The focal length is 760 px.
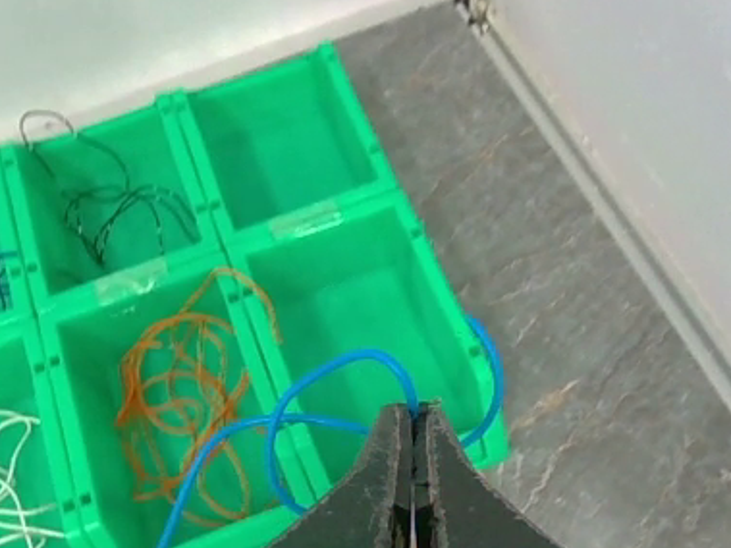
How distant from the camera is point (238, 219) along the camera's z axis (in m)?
0.588

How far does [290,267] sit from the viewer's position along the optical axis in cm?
50.8

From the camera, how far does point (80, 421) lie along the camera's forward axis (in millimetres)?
443

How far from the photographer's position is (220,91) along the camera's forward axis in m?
0.599

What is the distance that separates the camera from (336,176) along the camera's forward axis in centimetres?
60.3

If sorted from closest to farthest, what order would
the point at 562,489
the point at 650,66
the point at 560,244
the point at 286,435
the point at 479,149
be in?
the point at 286,435
the point at 562,489
the point at 650,66
the point at 560,244
the point at 479,149

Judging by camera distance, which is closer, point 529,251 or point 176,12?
point 529,251

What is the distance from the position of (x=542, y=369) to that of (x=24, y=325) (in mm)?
335

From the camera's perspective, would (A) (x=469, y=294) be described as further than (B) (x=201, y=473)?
Yes

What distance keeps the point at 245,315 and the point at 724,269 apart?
334 mm

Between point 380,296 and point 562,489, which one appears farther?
point 380,296

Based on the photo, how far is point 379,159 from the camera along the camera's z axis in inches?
20.12

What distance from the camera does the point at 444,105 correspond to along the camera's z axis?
633 mm

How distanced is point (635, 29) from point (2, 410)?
50.6cm

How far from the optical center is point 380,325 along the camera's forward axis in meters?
0.536

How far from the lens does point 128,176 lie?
0.608 m

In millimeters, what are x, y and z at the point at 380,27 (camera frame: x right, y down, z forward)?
(15, -215, 681)

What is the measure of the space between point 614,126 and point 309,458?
36.2 centimetres

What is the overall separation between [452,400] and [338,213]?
145 millimetres

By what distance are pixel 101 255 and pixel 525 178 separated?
12.93 inches

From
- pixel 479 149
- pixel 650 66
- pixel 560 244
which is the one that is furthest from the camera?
pixel 479 149

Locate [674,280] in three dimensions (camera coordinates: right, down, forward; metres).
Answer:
(0.230, 0.005, 0.548)

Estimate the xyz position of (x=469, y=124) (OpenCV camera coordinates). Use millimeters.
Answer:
(86, -121, 621)
